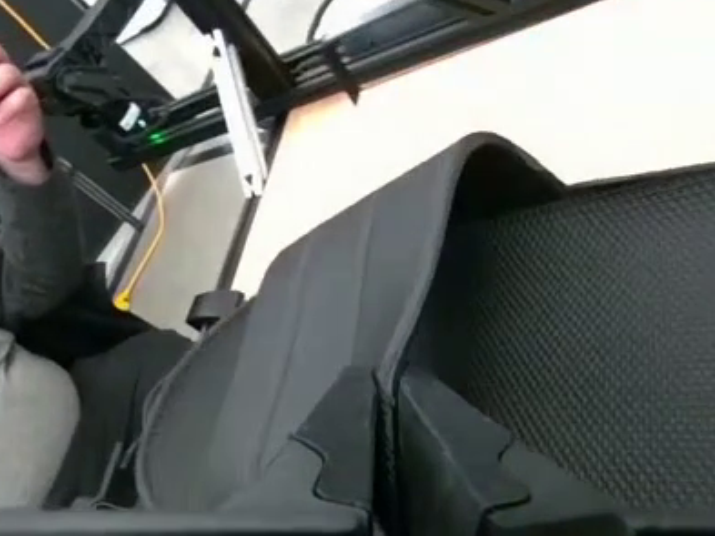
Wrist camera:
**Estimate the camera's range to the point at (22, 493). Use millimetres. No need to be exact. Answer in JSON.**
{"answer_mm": 710}

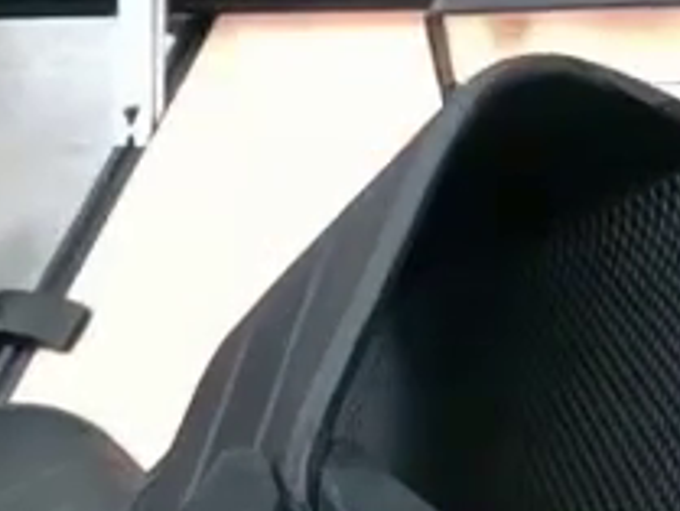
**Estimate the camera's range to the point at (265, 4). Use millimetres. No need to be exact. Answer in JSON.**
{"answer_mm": 616}

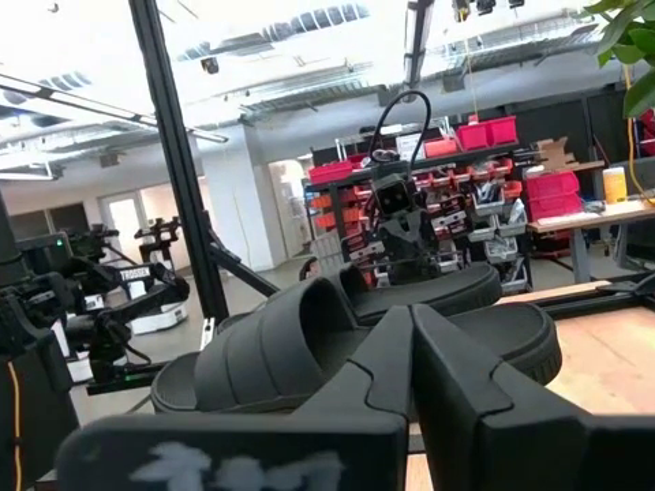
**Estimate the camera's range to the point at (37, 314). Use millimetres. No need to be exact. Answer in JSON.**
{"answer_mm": 711}

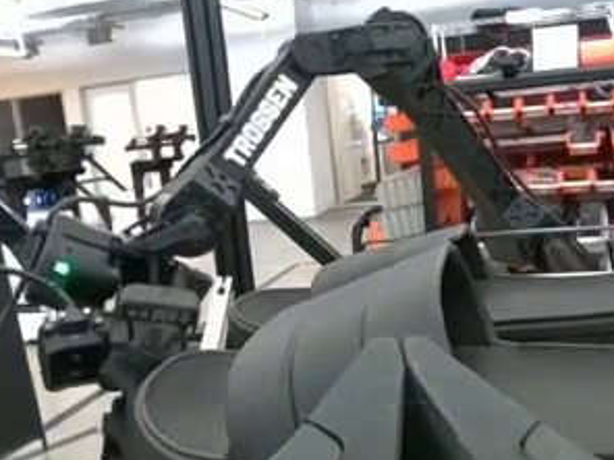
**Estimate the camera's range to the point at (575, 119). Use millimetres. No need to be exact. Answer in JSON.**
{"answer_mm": 2169}

